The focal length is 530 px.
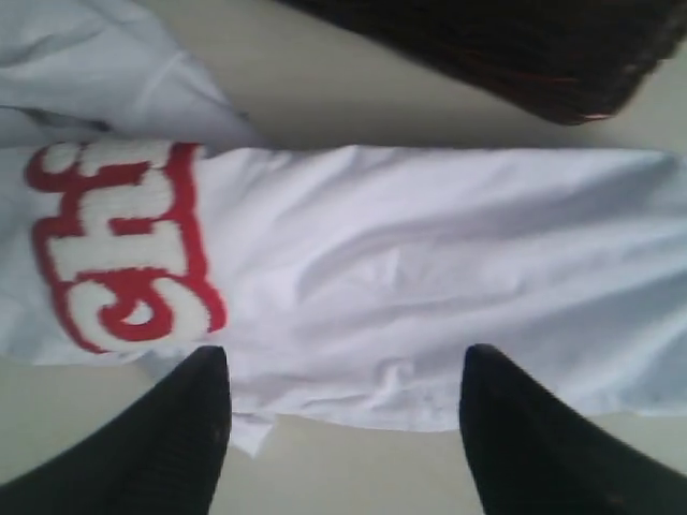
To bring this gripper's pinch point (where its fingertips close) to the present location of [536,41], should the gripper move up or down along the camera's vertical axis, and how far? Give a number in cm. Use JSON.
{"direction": "up", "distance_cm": 13.5}

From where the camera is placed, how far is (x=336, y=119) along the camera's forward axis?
0.347 metres

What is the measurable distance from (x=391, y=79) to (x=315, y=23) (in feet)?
0.220

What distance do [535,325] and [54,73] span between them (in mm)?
344

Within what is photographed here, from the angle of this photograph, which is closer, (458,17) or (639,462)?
(639,462)

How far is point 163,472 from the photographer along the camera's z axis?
0.263 feet

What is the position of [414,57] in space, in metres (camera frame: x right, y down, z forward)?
(0.048, -0.119, 0.351)

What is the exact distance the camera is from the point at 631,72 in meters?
0.272

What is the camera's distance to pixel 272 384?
0.313 metres

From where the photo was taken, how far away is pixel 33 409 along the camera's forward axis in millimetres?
330

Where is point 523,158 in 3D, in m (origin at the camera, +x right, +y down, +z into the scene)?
(0.113, -0.049, 0.331)

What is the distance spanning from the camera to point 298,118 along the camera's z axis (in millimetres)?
349

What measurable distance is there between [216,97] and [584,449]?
0.326 metres

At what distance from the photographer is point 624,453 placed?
7.5cm

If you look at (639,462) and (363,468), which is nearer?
(639,462)

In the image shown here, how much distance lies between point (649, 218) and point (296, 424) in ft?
0.794

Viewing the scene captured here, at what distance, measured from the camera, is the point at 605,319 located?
30.6cm

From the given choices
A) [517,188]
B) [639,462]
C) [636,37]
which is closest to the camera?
[639,462]

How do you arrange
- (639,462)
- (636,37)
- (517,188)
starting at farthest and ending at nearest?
(517,188) → (636,37) → (639,462)

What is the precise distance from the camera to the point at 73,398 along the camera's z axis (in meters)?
0.327

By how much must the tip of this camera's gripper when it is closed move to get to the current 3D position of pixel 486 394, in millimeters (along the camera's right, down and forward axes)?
(26, -4, -19)

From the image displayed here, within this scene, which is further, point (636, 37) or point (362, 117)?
point (362, 117)

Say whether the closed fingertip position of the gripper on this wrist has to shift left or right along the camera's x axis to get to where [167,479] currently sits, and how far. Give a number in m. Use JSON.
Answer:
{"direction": "left", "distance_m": 0.028}

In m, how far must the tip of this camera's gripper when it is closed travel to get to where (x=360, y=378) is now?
0.197

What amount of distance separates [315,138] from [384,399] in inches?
6.62

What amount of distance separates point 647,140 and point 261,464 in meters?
0.304

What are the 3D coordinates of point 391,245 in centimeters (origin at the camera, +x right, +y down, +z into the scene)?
(3.0, 0.5, 32.6)
